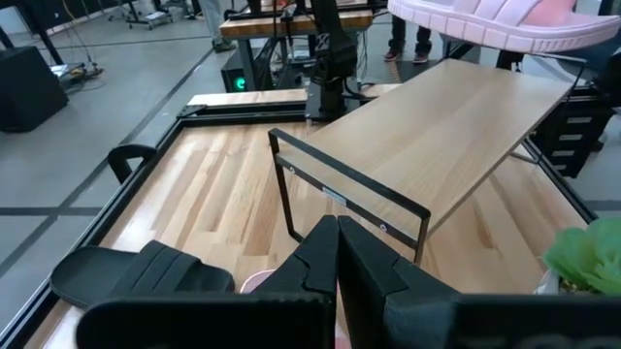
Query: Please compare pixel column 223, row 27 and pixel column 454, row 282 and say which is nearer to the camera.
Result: Pixel column 454, row 282.
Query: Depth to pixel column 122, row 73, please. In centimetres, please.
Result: Approx. 380.2 cm.
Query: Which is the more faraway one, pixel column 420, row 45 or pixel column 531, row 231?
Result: Pixel column 420, row 45.
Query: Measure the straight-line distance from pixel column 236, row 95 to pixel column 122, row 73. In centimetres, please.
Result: Approx. 372.9 cm.
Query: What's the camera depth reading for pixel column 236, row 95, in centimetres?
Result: Approx. 89.9 cm.
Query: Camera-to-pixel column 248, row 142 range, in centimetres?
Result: Approx. 69.3 cm.
